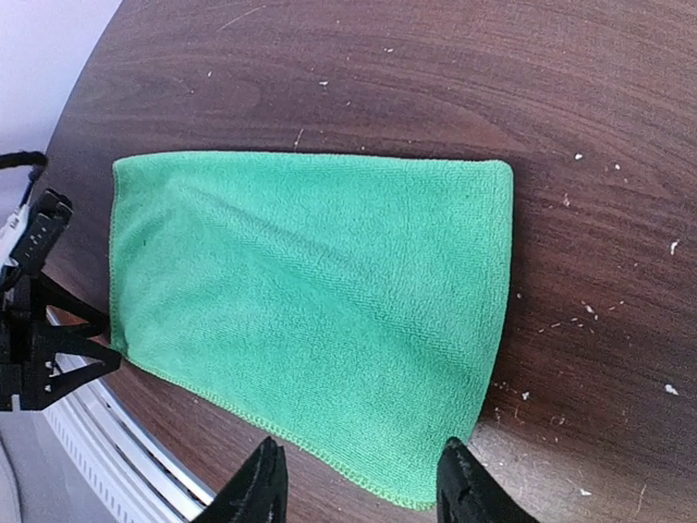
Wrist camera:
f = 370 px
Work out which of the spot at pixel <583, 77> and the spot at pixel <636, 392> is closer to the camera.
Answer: spot at pixel <636, 392>
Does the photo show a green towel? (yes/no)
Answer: Yes.
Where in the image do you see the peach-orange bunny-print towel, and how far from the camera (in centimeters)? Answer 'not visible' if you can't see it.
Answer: not visible
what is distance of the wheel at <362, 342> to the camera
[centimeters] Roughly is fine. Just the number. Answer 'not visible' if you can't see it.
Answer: not visible
